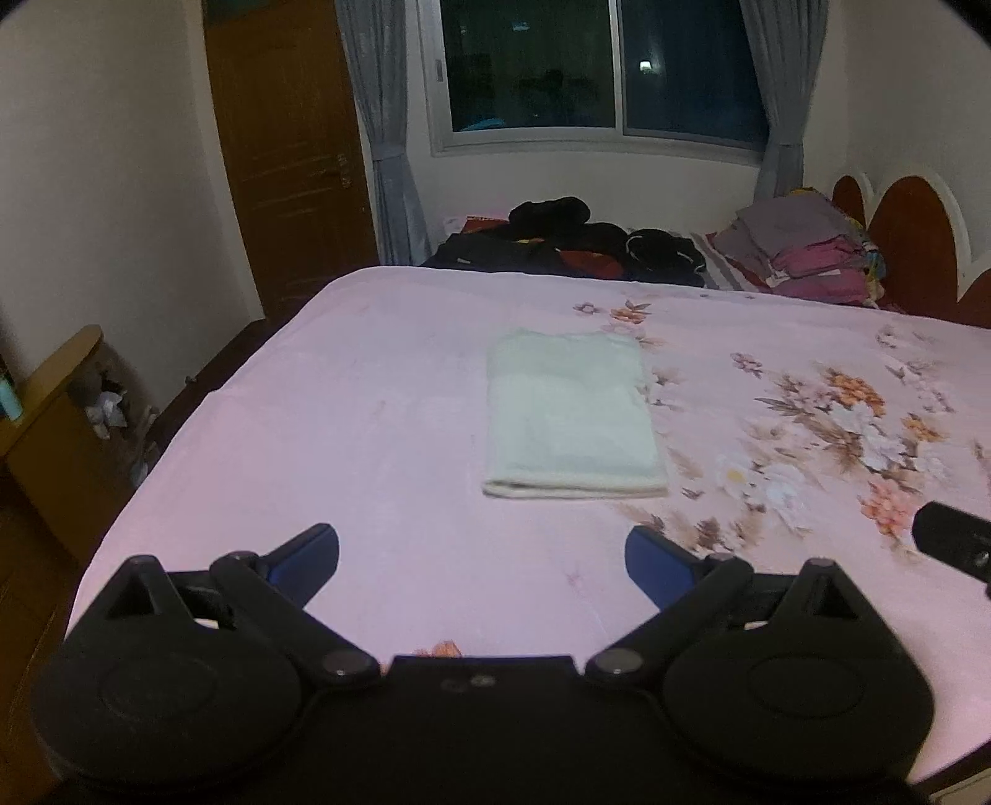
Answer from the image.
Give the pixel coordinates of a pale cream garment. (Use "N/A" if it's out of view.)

(573, 417)

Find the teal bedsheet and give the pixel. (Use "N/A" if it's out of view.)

N/A

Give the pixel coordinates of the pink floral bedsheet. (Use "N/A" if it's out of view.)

(384, 397)

